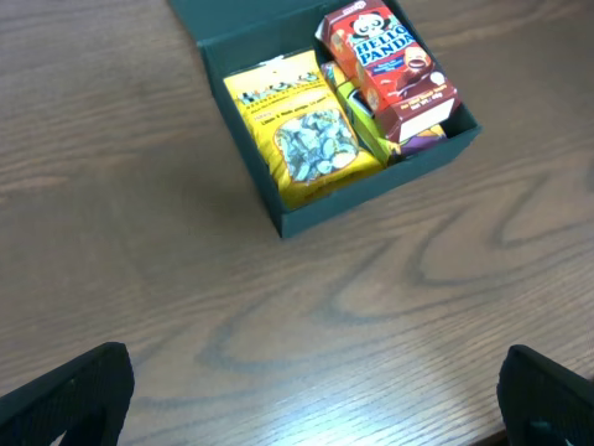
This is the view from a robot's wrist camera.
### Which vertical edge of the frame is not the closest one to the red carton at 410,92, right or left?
left

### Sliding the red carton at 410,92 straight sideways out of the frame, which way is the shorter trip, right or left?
right

